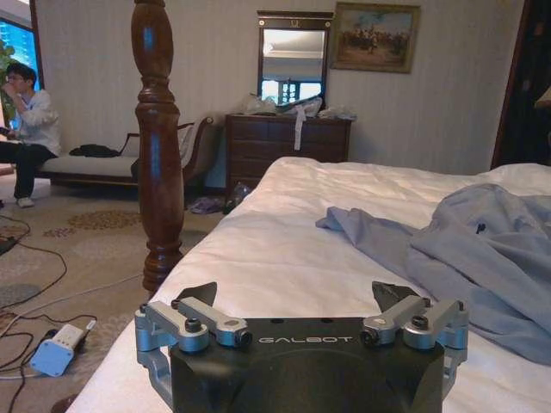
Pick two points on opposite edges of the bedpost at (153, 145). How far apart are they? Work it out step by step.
Actual size ~ 7.3 cm
Opposite edges: (140, 146), (176, 145)
Apparent size = sqrt((176 - 140)**2 + (146 - 145)**2) = 36 px
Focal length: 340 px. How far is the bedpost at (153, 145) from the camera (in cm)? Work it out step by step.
Distance = focal length * actual size / apparent size = 340 * 7.3 / 36 = 68.9 cm
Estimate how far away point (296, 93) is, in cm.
350.3
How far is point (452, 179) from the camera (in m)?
1.445
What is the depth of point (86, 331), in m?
1.196
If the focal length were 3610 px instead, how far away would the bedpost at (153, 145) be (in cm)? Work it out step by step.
Distance = focal length * actual size / apparent size = 3610 * 7.3 / 36 = 732.0 cm
